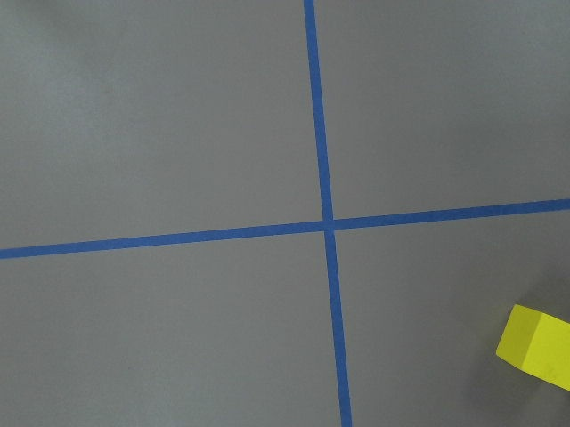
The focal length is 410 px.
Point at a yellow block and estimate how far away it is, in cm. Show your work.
Pixel: (535, 340)
Opposite edges: (531, 374), (553, 318)
Size in pixels = √((553 − 531)² + (374 − 318)²) = 60 px
Actual size ≈ 4.8 cm
Distance from the camera = focal length × actual size / size in pixels = 410 × 4.8 / 60 = 32.8 cm
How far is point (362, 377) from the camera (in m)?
0.386
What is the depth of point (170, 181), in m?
0.415
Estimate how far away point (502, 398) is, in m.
0.374
